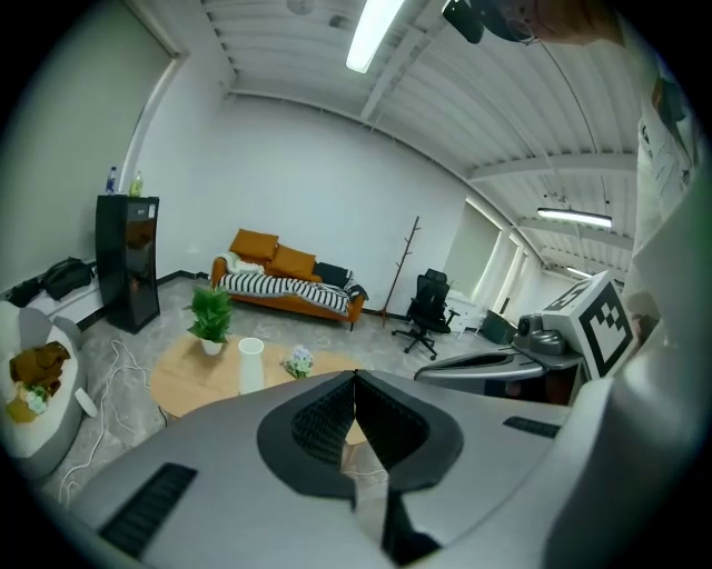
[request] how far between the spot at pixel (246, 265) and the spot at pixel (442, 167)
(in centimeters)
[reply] roughly 325 cm
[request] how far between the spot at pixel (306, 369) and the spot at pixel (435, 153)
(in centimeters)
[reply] roughly 310 cm
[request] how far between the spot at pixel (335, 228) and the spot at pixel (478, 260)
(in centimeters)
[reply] roughly 305 cm
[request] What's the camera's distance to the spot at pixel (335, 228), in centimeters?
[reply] roughly 223 cm
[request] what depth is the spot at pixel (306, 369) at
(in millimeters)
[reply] roughly 695 mm
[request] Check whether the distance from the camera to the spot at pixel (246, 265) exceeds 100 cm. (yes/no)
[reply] yes
